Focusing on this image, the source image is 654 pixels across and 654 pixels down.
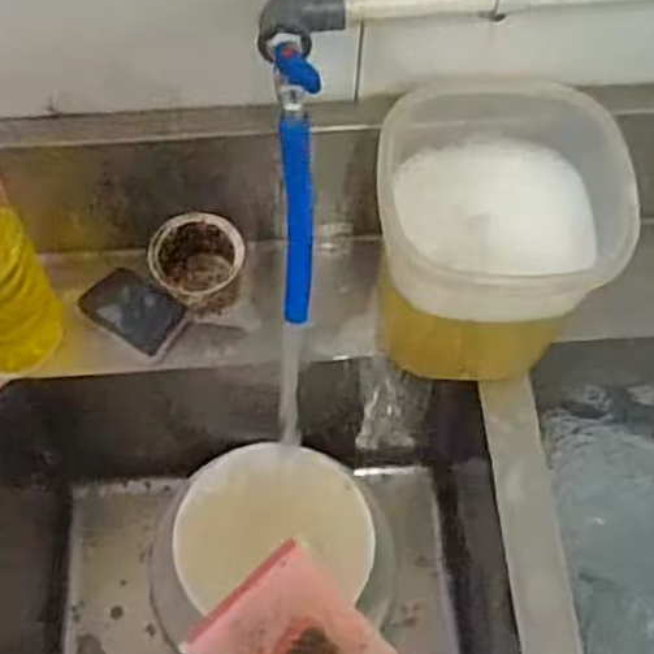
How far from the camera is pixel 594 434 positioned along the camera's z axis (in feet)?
2.464

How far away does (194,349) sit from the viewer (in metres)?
0.719

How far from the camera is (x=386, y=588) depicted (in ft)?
2.661

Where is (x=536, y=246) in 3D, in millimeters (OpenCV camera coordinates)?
(147, -57, 624)

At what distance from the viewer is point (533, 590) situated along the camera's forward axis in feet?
2.069

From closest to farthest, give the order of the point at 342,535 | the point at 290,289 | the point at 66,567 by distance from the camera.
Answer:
1. the point at 290,289
2. the point at 342,535
3. the point at 66,567

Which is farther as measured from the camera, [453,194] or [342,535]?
[342,535]

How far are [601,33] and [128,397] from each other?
560 mm

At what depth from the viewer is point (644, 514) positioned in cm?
72.2

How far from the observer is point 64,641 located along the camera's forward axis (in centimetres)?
82.7

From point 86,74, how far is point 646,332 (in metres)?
0.508

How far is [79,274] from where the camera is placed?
2.488 ft

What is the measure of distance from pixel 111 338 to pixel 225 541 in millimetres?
204

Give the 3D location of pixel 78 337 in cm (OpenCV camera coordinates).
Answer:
(-20.8, 0.9, 72.3)

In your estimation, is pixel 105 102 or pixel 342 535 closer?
pixel 105 102

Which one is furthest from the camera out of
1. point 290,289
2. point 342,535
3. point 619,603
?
point 342,535

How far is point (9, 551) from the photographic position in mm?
817

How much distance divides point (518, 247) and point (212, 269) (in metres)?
0.263

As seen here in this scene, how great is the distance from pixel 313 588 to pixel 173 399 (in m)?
0.466

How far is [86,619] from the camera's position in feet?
2.767

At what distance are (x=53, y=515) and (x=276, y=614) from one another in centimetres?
45.6

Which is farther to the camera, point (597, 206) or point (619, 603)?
point (619, 603)

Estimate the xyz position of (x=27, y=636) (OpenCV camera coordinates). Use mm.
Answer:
(-281, 290, 808)
